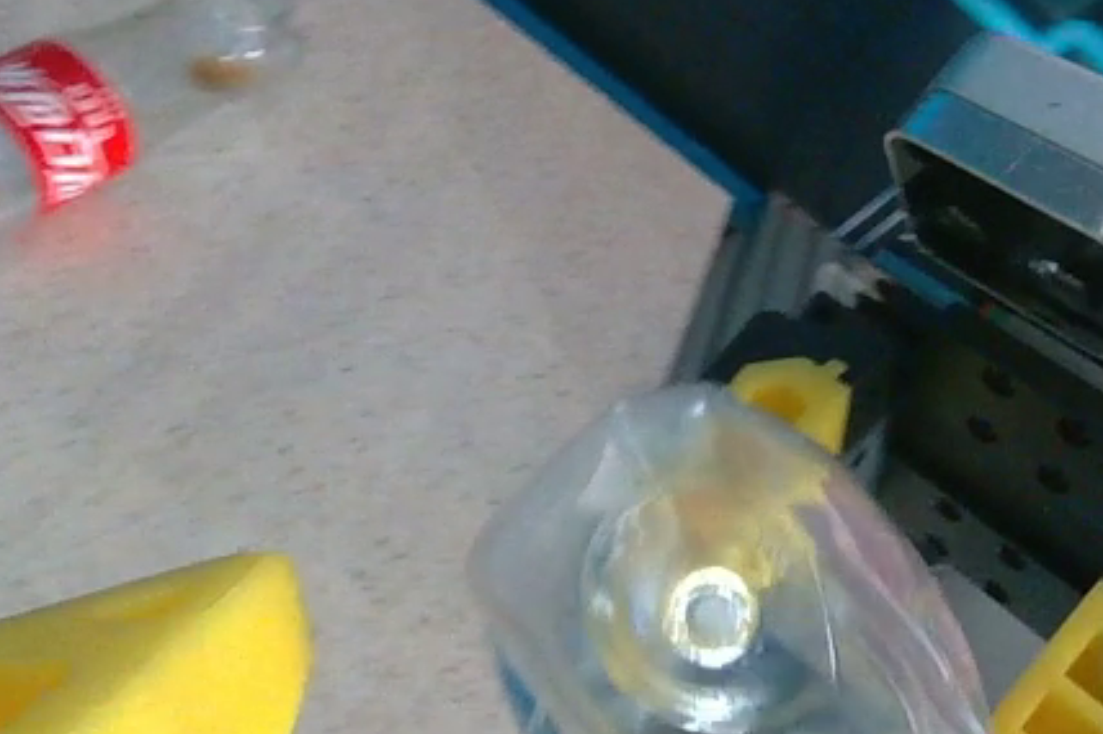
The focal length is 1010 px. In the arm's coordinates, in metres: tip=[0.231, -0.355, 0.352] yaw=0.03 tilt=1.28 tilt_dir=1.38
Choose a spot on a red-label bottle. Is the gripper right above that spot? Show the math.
Red-label bottle: pixel (34, 127)
Spot straight below the gripper: (564, 687)
Error right in the image ≈ -0.115 m
Error up in the image ≈ 0.243 m
Image right, in the arm's axes = (cos(yaw), sin(yaw)) = (cos(0.03), sin(0.03)) = (1.000, 0.030)
Image up, in the arm's axes = (-sin(yaw), cos(yaw)) = (-0.030, 1.000)
Move = error right × image right + error up × image up = -0.115 × (1.000, 0.030) + 0.243 × (-0.030, 1.000) = (-0.122, 0.240) m
Target = tip + move = (0.231, -0.355) + (-0.122, 0.240) = (0.109, -0.115) m
Length of the move = √((-0.122)² + 0.240²) = 0.269 m
Lined up (within 0.02 m)? 0.269 ≥ 0.02, so no
